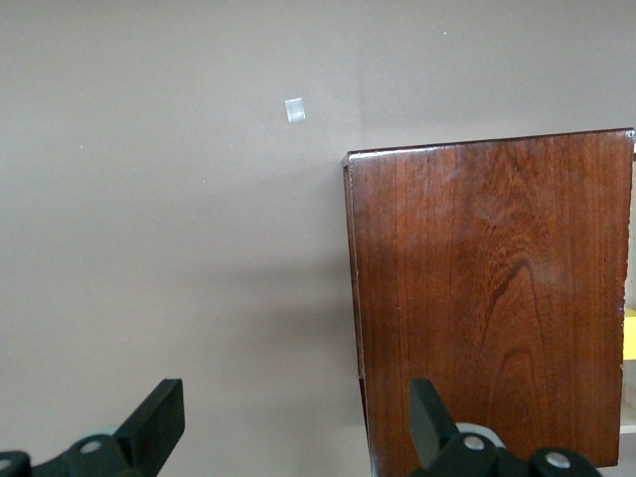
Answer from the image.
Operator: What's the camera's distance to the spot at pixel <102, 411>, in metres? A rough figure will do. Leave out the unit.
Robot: 0.62
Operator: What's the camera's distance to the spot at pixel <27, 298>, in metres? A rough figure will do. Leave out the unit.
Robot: 0.59
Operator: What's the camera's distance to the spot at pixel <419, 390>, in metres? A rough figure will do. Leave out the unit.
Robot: 0.14
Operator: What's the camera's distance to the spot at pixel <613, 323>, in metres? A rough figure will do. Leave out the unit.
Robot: 0.37
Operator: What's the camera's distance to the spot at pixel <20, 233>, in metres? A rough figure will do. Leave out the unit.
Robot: 0.58
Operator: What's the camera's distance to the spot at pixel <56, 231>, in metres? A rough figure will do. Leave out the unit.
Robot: 0.57
